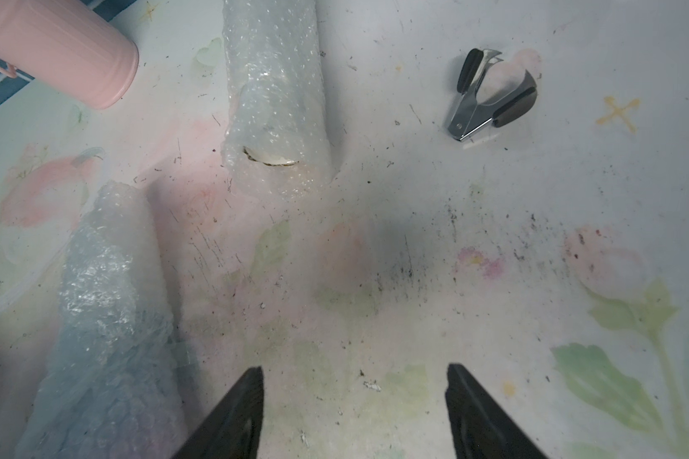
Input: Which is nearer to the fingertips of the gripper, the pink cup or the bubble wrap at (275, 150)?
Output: bubble wrap
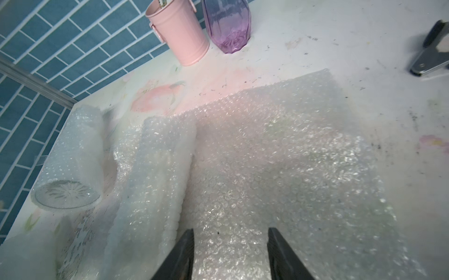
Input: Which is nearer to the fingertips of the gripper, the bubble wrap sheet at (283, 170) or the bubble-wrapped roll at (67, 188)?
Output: bubble wrap sheet
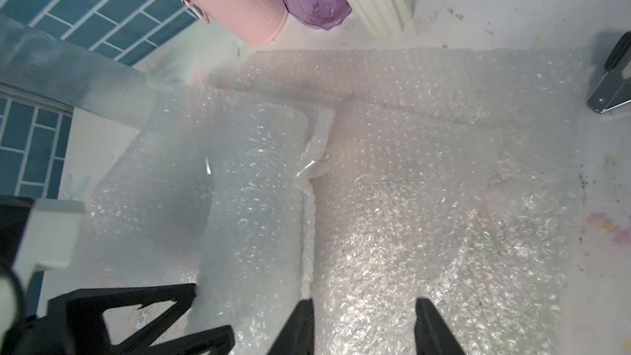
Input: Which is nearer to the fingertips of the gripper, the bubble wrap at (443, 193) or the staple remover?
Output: bubble wrap
